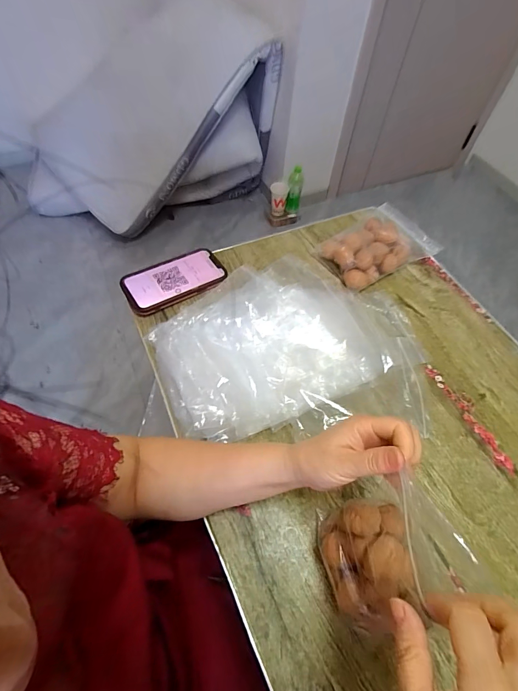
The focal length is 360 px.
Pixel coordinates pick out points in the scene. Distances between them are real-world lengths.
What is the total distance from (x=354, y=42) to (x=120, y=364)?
1.322 m

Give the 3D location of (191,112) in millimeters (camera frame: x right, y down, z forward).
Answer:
(-254, -877, 1346)

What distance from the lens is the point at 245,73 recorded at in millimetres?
1214

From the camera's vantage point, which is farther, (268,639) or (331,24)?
(331,24)

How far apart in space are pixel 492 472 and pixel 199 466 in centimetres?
36.5

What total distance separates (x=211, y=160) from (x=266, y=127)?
1.002 feet

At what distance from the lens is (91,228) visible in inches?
59.17

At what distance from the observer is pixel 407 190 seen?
1.801 meters

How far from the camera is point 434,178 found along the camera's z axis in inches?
71.81

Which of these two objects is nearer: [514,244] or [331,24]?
[331,24]

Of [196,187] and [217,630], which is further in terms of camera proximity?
[196,187]

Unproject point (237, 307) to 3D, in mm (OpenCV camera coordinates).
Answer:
(-30, -54, 505)

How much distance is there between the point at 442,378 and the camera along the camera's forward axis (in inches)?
20.39

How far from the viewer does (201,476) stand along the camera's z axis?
37.0 cm

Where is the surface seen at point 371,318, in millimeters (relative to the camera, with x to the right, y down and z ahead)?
(172, -42, 547)

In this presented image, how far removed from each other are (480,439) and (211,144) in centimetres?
129.5

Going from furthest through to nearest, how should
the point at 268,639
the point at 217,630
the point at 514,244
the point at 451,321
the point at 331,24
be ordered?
the point at 514,244, the point at 331,24, the point at 451,321, the point at 217,630, the point at 268,639

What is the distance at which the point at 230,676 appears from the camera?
0.464 m

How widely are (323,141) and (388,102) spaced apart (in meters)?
0.444

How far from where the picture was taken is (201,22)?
3.614 feet

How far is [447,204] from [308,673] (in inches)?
76.07

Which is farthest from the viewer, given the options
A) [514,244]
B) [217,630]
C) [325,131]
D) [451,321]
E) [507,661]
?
[514,244]

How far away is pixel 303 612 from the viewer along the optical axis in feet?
1.193
